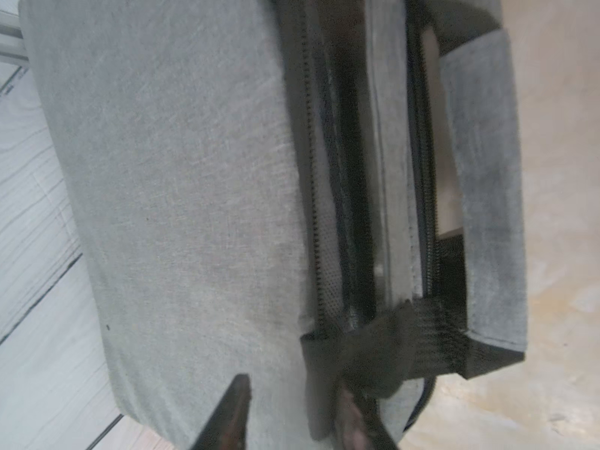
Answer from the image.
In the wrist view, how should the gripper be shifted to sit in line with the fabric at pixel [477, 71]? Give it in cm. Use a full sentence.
In the wrist camera view, aligning the jaws with the fabric at pixel [477, 71] takes a move of 6.5 cm to the right and 9.5 cm up.
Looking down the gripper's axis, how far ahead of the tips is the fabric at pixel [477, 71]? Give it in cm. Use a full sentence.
Looking down the gripper's axis, the fingertips are behind the fabric at pixel [477, 71] by 3.5 cm.
